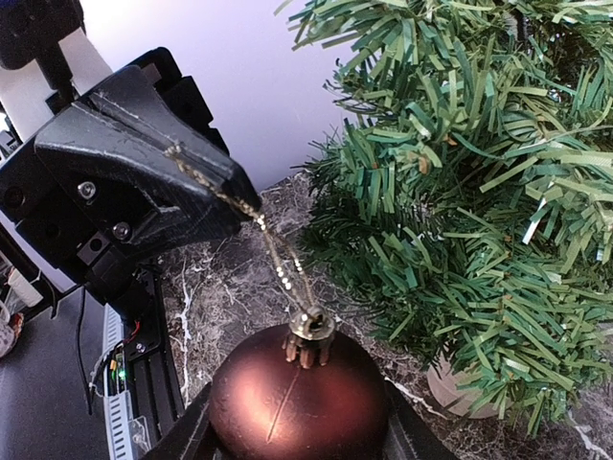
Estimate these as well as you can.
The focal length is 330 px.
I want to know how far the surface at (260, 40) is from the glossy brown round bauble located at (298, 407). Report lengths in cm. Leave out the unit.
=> 65.4
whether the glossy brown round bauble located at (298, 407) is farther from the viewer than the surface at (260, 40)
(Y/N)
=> N
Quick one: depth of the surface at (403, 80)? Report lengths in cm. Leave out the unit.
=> 8.3
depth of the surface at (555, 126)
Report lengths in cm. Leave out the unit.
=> 7.2
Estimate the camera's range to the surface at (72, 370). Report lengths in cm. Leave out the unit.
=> 43.3
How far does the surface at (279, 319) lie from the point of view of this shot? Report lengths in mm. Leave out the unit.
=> 408
